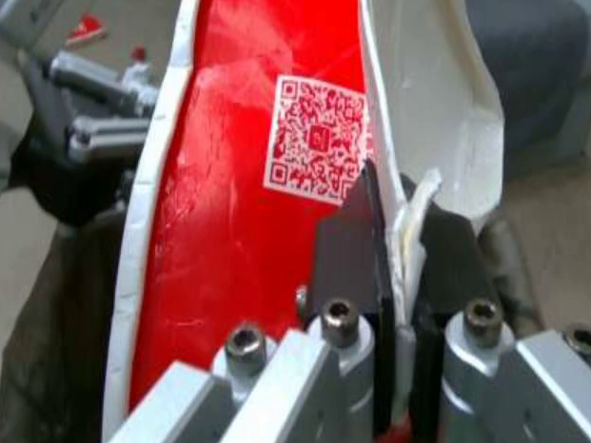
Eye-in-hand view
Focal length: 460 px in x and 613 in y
**how far away is the surface at (563, 79) from the camera in this shot**
86.6 centimetres

**Along the viewing direction, how far away is the surface at (544, 116)?**
89.5 centimetres

**What's the depth to the surface at (509, 111)?**
86.1 centimetres

**need distance the surface at (519, 126) to the surface at (544, 116)**
6.4 centimetres

**please estimate depth for the surface at (556, 36)**
82.3 centimetres

**how far the surface at (509, 111) from the surface at (563, 79)**
12.7 centimetres

**How far does the surface at (542, 125) lie from the point of view of this shot?**
91.0 centimetres

